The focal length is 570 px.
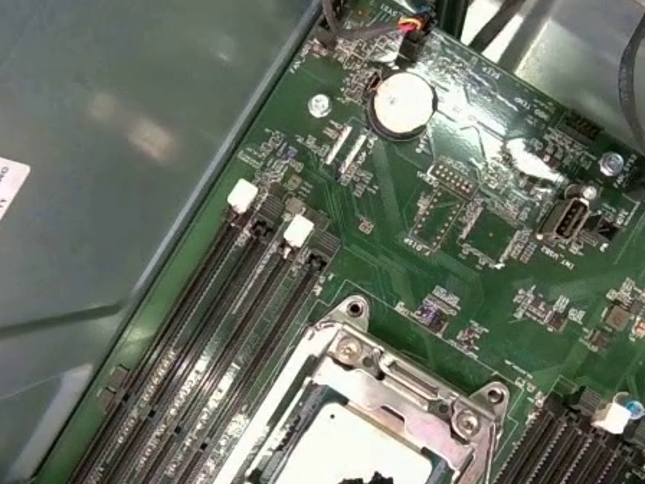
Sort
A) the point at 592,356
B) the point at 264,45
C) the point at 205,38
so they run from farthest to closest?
the point at 592,356, the point at 264,45, the point at 205,38

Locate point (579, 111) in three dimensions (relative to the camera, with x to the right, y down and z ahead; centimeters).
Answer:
(9.3, -4.7, 20.8)

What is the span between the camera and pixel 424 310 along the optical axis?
193 mm

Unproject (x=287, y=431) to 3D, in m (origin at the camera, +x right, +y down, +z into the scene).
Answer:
(-0.012, 0.064, 0.190)

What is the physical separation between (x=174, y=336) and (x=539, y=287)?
0.408 feet

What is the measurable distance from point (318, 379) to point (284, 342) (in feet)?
0.057

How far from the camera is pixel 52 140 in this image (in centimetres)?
9.5

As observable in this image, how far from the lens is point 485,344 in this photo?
19.3 cm

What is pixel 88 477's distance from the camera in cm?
19.0

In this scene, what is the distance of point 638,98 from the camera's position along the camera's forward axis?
209 millimetres

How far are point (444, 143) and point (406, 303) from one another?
5.6 centimetres

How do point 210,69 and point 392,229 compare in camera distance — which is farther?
point 392,229

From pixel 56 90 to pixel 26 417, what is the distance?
12.2cm

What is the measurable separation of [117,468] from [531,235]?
0.161 metres

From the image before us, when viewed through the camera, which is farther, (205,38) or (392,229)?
(392,229)

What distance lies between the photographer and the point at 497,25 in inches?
8.25

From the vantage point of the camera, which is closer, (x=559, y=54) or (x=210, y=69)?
(x=210, y=69)

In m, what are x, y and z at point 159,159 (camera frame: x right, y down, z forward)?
(-0.041, -0.021, 0.144)

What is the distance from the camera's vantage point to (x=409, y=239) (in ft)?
0.636

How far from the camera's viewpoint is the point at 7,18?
0.070 meters

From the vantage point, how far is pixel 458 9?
0.678ft

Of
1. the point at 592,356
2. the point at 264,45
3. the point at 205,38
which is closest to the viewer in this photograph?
the point at 205,38

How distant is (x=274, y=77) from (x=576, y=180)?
108mm
